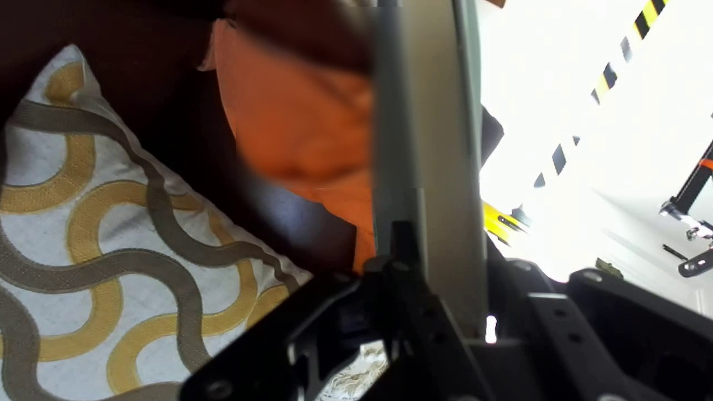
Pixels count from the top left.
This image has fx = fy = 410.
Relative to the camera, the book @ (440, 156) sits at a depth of 14.3 centimetres.
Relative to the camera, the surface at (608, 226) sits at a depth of 204.8 centimetres.
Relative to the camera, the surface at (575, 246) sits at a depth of 195.7 centimetres.
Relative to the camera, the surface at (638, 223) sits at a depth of 208.9 centimetres.
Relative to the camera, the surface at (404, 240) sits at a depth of 14.7 centimetres.
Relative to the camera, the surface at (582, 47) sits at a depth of 115.3 centimetres.
